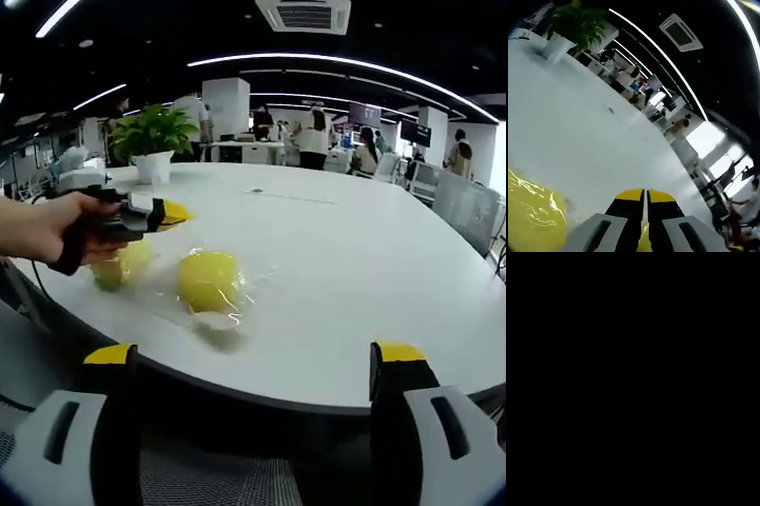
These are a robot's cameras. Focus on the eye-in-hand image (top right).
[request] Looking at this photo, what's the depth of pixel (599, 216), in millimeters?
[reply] 51
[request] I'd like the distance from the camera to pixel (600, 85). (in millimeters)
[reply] 717
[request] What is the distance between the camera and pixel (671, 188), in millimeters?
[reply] 340
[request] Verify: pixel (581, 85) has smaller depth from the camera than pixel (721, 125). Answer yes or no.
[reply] yes
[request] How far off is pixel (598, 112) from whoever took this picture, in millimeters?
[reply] 383
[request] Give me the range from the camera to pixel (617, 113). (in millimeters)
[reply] 531
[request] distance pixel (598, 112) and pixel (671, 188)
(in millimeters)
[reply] 382
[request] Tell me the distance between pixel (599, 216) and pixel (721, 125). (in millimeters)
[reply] 5709
